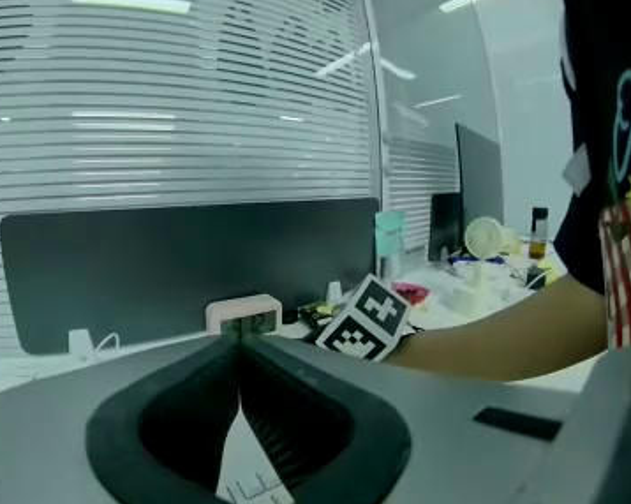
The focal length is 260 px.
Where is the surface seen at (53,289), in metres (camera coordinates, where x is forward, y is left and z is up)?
(0.282, 0.388, -0.077)

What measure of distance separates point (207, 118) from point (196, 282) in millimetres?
324

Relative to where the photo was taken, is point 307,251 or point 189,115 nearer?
point 189,115

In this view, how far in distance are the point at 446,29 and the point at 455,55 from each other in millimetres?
139

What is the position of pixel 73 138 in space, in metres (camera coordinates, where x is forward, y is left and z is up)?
(0.295, 0.397, 0.185)

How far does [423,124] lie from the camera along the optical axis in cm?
93.2

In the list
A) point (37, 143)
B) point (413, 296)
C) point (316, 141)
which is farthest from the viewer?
point (413, 296)

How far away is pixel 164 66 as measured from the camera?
0.37 metres

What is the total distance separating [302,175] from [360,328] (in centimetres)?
43.2

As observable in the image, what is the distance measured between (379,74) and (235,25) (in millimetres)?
452

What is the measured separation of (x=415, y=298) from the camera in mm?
696

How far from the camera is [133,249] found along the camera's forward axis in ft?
1.16

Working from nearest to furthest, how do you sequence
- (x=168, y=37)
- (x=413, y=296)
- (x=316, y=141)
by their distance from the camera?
(x=168, y=37) → (x=316, y=141) → (x=413, y=296)

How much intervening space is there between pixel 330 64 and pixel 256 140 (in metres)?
0.33

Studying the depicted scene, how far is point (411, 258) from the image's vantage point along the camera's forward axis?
36.86 inches

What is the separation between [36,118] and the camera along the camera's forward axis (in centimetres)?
24.2

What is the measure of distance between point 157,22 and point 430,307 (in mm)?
886

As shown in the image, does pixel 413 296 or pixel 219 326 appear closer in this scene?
pixel 219 326

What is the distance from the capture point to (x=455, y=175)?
45.04 inches

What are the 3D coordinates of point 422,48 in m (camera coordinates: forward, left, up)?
(0.904, -0.482, 0.779)

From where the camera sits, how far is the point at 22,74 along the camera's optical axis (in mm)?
202

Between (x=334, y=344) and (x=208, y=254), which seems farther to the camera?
(x=208, y=254)

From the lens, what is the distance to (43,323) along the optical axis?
0.28 meters
